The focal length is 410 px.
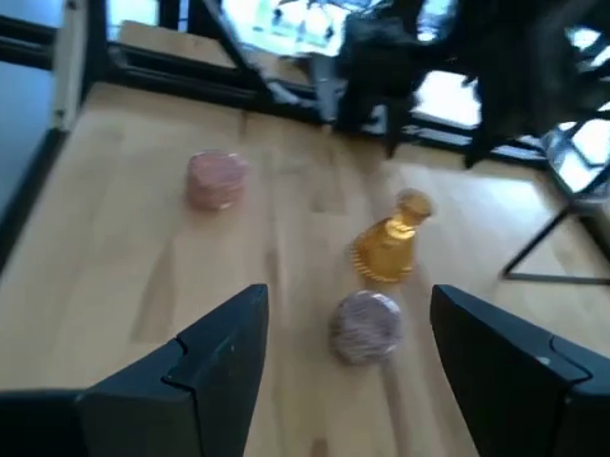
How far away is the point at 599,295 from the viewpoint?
0.531m

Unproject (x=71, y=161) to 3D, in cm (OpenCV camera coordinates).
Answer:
(-24.1, -6.9, 43.1)

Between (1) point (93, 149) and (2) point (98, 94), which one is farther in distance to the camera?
(2) point (98, 94)

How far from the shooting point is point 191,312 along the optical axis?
14.06 inches

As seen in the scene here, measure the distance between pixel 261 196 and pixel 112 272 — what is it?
0.181 metres

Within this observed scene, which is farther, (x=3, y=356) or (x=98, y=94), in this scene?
(x=98, y=94)

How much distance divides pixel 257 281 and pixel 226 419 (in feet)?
1.071

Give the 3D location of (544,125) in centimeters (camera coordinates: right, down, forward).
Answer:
(13.3, -5.8, 22.4)

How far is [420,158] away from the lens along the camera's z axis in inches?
24.80

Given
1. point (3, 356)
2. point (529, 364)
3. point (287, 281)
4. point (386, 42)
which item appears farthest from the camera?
point (287, 281)

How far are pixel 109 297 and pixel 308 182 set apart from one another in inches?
10.41

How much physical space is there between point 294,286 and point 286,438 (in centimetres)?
13.9

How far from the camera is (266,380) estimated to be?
1.103 feet

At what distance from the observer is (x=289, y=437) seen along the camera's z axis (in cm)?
31.2

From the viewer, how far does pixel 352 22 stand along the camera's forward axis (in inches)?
10.31

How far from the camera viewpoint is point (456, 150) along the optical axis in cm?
66.8

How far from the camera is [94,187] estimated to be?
0.418m

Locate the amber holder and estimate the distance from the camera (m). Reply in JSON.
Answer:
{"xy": [393, 241], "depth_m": 0.431}
